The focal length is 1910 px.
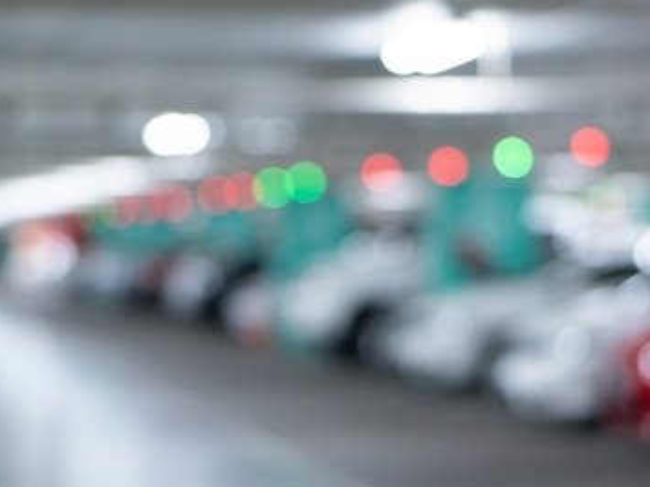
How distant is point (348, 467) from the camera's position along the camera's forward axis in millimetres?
14478

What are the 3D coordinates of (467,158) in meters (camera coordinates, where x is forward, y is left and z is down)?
(25.75, -1.91, -1.14)

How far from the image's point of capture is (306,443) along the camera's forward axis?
53.1ft

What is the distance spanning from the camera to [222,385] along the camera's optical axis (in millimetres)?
23021

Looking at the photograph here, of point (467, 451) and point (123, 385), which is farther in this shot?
point (123, 385)

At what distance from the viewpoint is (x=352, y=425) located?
17904 millimetres

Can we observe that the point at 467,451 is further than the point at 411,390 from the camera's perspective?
No

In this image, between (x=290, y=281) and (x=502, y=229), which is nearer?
(x=502, y=229)

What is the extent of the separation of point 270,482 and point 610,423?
4.75 m

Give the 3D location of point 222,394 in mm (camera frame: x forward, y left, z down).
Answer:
(21601, 1159, 1707)

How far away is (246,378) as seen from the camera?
24.3 meters

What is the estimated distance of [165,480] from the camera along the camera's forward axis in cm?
1356

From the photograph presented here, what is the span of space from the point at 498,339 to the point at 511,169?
4.95 m

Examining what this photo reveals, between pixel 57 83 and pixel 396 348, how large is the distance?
17.8 ft

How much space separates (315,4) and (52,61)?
8.09 meters

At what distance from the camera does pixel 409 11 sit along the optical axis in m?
14.4

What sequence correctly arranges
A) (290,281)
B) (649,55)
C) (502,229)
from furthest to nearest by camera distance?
1. (290,281)
2. (502,229)
3. (649,55)

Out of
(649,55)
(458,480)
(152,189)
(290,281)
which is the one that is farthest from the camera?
(152,189)

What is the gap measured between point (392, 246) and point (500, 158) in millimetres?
3803

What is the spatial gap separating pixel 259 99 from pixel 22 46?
15.5 feet

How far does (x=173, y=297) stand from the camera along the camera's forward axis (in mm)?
40574

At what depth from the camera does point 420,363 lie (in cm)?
2121

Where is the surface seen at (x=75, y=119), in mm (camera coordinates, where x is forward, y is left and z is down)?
(21961, 2863, -1422)
